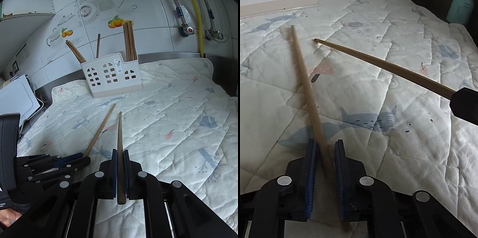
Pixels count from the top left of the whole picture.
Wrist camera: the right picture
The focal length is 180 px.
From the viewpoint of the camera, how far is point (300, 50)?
18.4cm

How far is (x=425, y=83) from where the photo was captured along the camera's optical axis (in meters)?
0.124

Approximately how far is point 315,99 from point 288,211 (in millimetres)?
103

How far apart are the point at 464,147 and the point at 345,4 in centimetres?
32.2

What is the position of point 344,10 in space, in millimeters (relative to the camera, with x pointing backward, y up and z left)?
(-288, 192, 20)

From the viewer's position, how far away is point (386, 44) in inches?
9.30

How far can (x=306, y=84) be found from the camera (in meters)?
0.156

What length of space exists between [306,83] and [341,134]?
2.28 inches

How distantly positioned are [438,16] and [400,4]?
174 mm

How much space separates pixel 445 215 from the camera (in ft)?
0.203

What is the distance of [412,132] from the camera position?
15.2cm

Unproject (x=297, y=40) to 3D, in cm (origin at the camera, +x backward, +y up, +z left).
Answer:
(-19.6, 9.4, 7.2)

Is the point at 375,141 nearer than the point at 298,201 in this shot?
No

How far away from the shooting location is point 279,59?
6.78 inches

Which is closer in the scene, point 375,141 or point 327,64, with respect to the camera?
point 375,141

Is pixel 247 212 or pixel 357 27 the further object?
pixel 357 27

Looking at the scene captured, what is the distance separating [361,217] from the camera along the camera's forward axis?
2.82 inches
